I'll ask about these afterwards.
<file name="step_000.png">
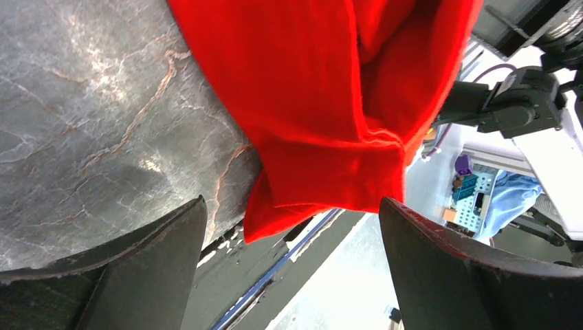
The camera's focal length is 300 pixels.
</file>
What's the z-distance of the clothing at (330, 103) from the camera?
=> The depth of the clothing at (330, 103) is 0.132 m.
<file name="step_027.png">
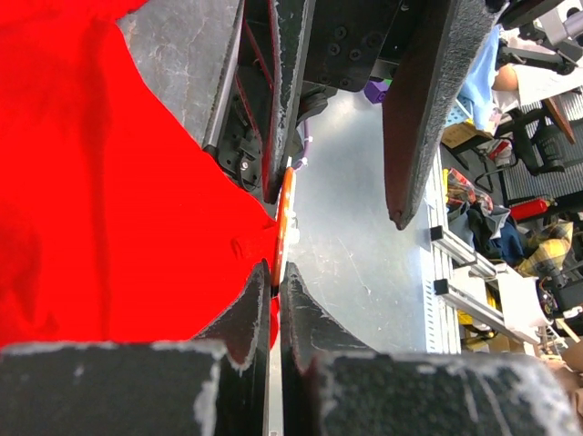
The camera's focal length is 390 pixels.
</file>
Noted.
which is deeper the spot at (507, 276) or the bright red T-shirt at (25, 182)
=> Comparing the spot at (507, 276) with the bright red T-shirt at (25, 182), the object at greater depth is the spot at (507, 276).
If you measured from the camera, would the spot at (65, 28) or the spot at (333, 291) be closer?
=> Comparing the spot at (65, 28) with the spot at (333, 291), the nearer to the camera is the spot at (65, 28).
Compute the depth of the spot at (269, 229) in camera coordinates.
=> The camera sees the spot at (269, 229) at a depth of 0.464 m.
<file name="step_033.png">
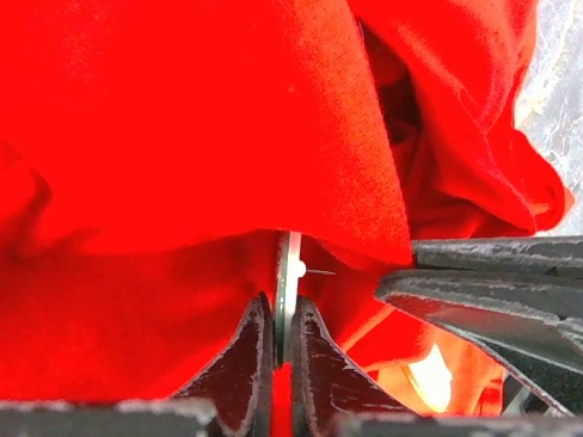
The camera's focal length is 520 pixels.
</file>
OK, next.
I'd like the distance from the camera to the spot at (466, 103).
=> The spot at (466, 103) sits 0.170 m from the camera.
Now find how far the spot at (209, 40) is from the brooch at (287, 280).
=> The spot at (209, 40) lies at a distance from the brooch at (287, 280) of about 0.058 m.
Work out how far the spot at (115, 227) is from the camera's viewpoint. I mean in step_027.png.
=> The image puts the spot at (115, 227) at a depth of 0.347 m.
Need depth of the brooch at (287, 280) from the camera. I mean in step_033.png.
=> The range from the camera to the brooch at (287, 280) is 0.127 m.
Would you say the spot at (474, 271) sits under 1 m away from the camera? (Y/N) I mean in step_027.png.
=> Y
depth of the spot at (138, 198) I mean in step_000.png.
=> The range from the camera to the spot at (138, 198) is 0.141 m.
